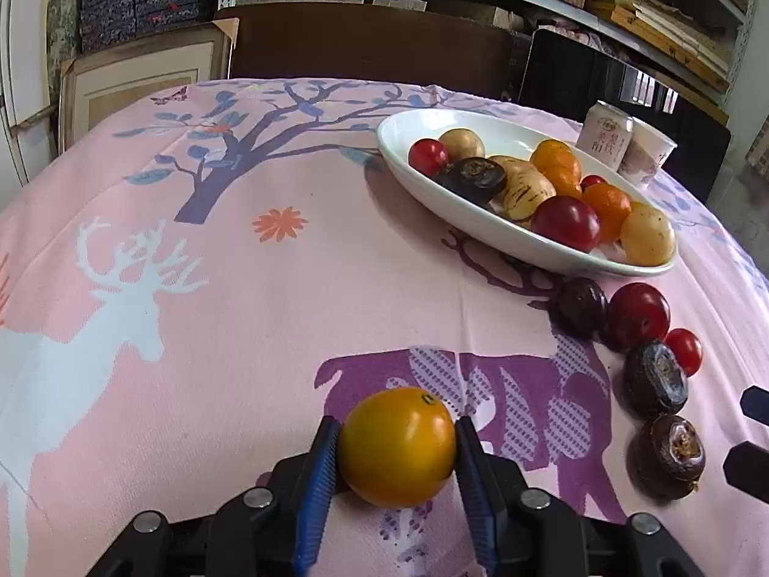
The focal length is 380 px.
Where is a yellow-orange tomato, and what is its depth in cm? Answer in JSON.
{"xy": [395, 450], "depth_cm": 9.9}
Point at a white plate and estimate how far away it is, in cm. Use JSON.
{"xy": [405, 128], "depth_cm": 28.3}
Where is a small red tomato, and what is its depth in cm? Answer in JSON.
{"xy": [687, 348], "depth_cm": 17.0}
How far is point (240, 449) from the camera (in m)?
0.122
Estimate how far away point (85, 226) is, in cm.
17.5
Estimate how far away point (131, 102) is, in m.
0.766
